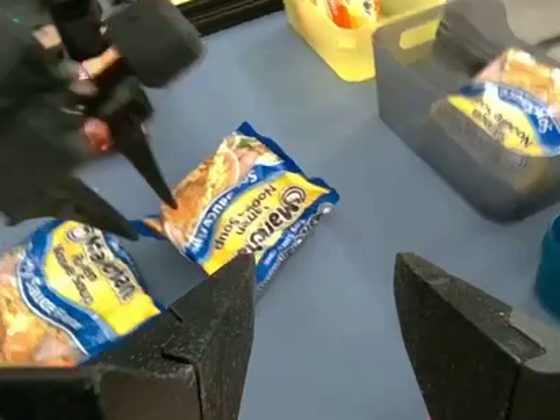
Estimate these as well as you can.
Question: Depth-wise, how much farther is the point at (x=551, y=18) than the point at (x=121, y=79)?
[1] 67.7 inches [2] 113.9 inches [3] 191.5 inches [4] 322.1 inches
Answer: 1

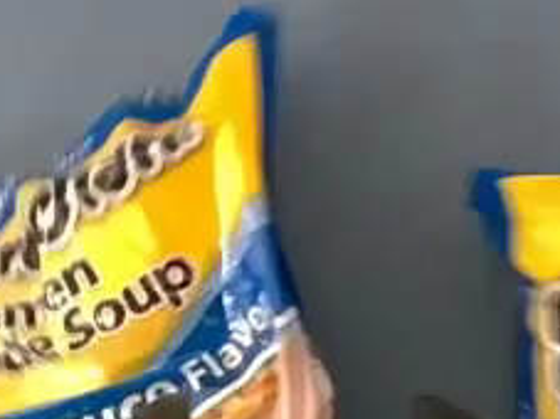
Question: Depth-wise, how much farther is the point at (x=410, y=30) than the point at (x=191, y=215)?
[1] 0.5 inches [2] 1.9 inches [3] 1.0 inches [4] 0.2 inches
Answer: 3

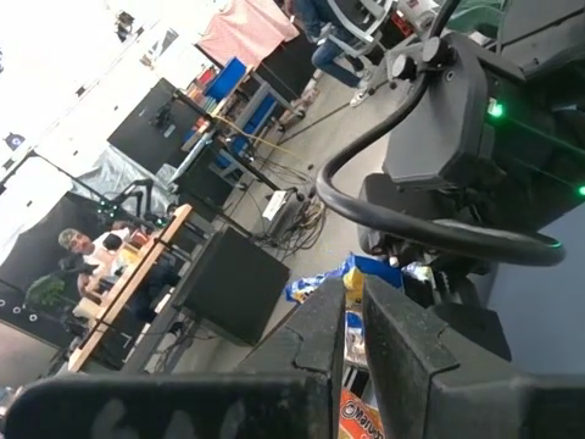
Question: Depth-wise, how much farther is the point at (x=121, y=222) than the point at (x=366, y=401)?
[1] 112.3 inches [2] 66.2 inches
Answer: 1

